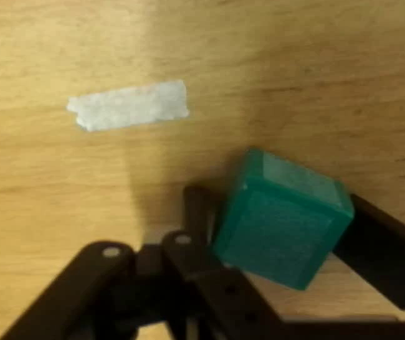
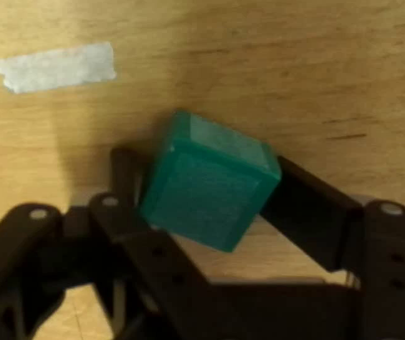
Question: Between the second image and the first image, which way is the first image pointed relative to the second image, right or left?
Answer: left

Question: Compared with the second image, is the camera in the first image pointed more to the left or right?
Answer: left

